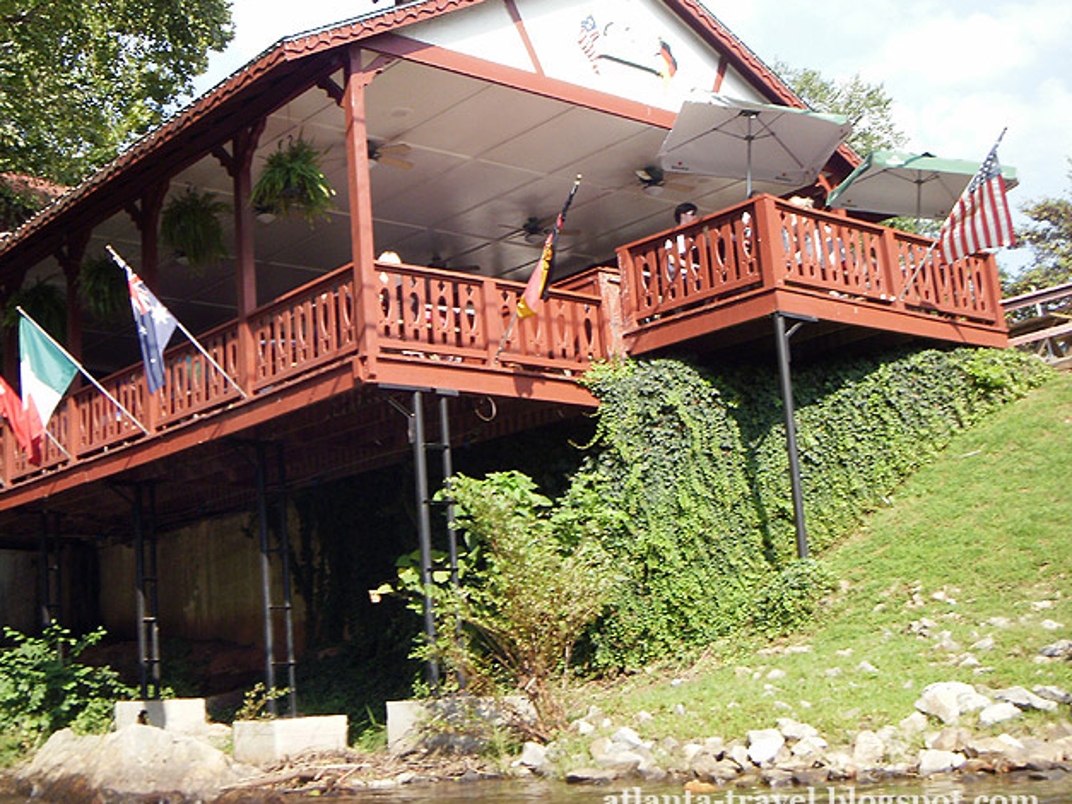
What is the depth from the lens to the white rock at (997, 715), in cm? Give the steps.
Opposite edges: (978, 721), (1021, 709)
Actual size across the line of sight ≈ 29.7 cm
Apparent size = √((1021 - 978)² + (721 - 709)²) = 45 px
Focal length ≈ 1410 px
Depth = focal length · actual size / apparent size = 1410 · 29.7 / 45 = 930.6 cm
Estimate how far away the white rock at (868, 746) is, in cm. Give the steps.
Opposite edges: (868, 730), (868, 767)
Actual size across the line of sight ≈ 24.7 cm
Apparent size = 767 - 730 = 37 px
Depth = focal length · actual size / apparent size = 1410 · 24.7 / 37 = 941.3 cm
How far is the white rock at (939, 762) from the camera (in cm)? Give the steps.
Opposite edges: (918, 764), (965, 757)
Actual size across the line of sight ≈ 31.0 cm
Apparent size = √((965 - 918)² + (764 - 757)²) = 48 px
Depth = focal length · actual size / apparent size = 1410 · 31.0 / 48 = 910.6 cm
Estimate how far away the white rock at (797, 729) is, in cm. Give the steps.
Opposite edges: (776, 723), (817, 736)
Actual size across the line of sight ≈ 30.1 cm
Apparent size = √((817 - 776)² + (736 - 723)²) = 43 px
Depth = focal length · actual size / apparent size = 1410 · 30.1 / 43 = 987.0 cm
